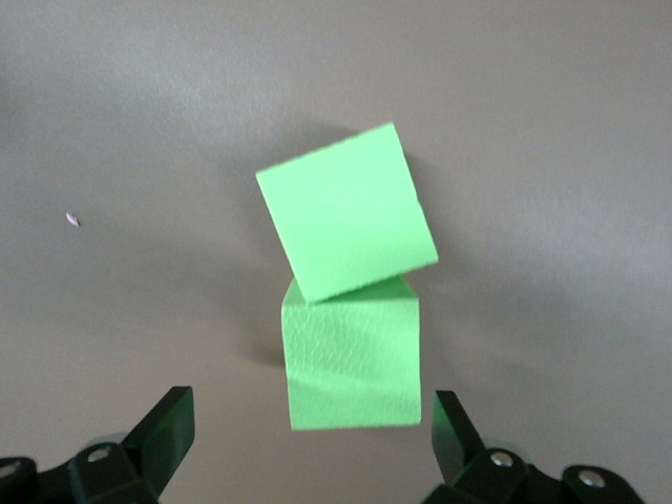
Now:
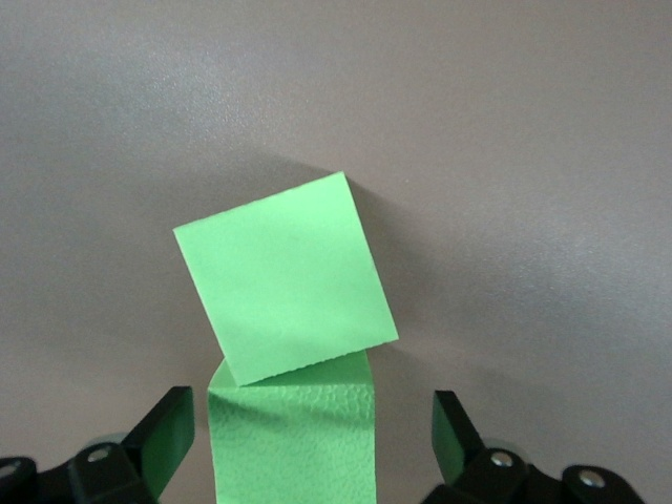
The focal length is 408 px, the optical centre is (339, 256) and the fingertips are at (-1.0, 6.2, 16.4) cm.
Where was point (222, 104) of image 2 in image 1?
[275, 78]
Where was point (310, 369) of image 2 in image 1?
[366, 290]
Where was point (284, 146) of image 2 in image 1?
[331, 113]
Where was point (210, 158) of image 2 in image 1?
[267, 125]
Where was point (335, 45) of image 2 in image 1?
[371, 26]
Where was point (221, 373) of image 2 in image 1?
[292, 292]
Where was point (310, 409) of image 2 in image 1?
[366, 322]
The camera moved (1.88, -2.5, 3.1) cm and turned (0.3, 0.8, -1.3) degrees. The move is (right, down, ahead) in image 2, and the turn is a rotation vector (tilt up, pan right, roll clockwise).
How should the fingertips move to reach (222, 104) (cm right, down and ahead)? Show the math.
Same point in image 1: (275, 78)
Lens distortion: small
With the camera's turn undone = (275, 78) rotated by (-0.3, -0.8, 1.3) degrees = (273, 79)
Shift in x = 273 - 222 = 51 px
Pixels from centre = 273 - 339 = -66 px
Depth = (focal length * move right - pixels from centre * move ahead) / shift = (408 * 1.88 - (-66) * 3.1) / 51 = (767.04 - (-204.6)) / 51 = 971.64 / 51 = 19.1 cm
Right of the camera = (x - centre x) * depth / focal length = (222 - 339) * 19.1 / 408 = -5.5 cm
Down from the camera = (y - centre y) * depth / focal length = (104 - 256) * 19.1 / 408 = -7.1 cm
From the fingertips = (right, down, depth) - fingertips = (-5.5, -7.1, 19.1) - (-1.0, 6.2, 16.4) = (-4.5, -13.3, 2.7) cm
Between the fingers? no
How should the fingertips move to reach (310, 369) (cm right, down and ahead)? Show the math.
Same point in image 1: (366, 290)
Lens distortion: small
With the camera's turn undone = (366, 290) rotated by (-0.3, -0.8, 1.3) degrees = (359, 293)
Shift in y = 293 - 369 = -76 px
Pixels from centre = 293 - 256 = 37 px
Depth = (focal length * move down - pixels from centre * move ahead) / shift = (408 * (-2.5) - 37 * 3.1) / (-76) = (-1020 - 114.7) / (-76) = -1134.7 / (-76) = 14.9 cm
Right of the camera = (x - centre x) * depth / focal length = (310 - 339) * 14.9 / 408 = -1.1 cm
Down from the camera = (y - centre y) * depth / focal length = (369 - 256) * 14.9 / 408 = 4.1 cm
From the fingertips = (right, down, depth) - fingertips = (-1.1, 4.1, 14.9) - (-1.0, 6.2, 16.4) = (-0.1, -2.1, -1.5) cm
Between the fingers? no
